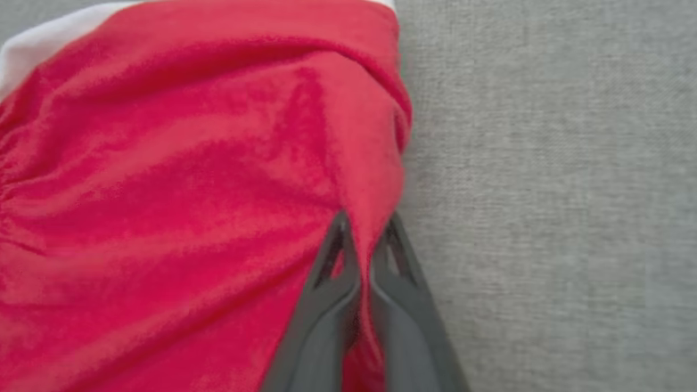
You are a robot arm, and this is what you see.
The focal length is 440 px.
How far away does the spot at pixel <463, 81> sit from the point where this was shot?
139 mm
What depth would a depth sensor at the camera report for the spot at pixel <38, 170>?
166 mm
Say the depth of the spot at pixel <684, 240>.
107 mm
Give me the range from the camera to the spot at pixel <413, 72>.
145 mm
